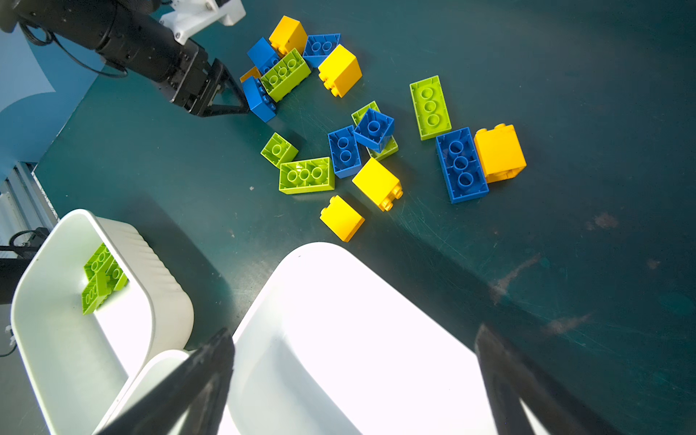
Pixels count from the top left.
The sideways direction that takes the gripper away from the blue studded plastic brick near [375, 125] is left.
As viewed by the camera, the green brick near [426, 89] sits, relative to the gripper fingers, on the right.
For the green brick near [426, 89] versus the yellow brick near [373, 180] in the camera frame, the vertical direction is up.
Direction to move the gripper sideways, away from the yellow brick near [373, 180]: left.
